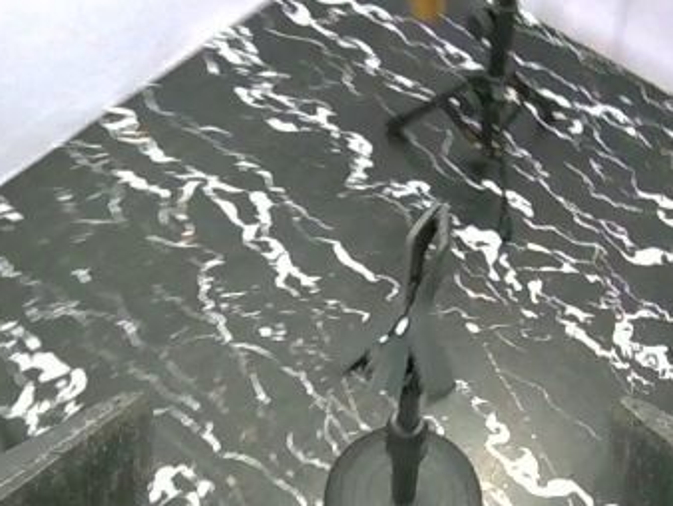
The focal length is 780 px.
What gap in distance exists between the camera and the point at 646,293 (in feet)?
2.031

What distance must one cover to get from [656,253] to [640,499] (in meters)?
0.558

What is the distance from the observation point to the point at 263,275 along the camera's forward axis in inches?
25.49

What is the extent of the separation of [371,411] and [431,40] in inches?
16.00

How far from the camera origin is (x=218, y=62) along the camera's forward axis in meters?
0.792

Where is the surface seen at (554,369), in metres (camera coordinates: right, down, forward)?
(0.168, 0.089, 0.585)

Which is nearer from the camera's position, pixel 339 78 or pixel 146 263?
pixel 146 263

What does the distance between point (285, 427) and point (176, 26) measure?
0.419 metres

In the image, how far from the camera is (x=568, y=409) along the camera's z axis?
56.6 centimetres

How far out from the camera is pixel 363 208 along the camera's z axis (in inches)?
26.85

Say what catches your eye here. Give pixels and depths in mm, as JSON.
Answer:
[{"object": "round-based stand", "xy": [401, 505], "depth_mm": 512}]

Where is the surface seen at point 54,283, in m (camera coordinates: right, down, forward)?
(-0.229, 0.026, 0.652)

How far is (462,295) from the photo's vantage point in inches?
24.66

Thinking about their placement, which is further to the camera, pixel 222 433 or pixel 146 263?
pixel 146 263

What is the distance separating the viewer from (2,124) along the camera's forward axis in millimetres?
691

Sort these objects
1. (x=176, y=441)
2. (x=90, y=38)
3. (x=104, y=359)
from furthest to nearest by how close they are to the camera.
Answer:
1. (x=90, y=38)
2. (x=104, y=359)
3. (x=176, y=441)

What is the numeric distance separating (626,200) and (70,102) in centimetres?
50.3

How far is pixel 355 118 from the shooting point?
74.2 cm
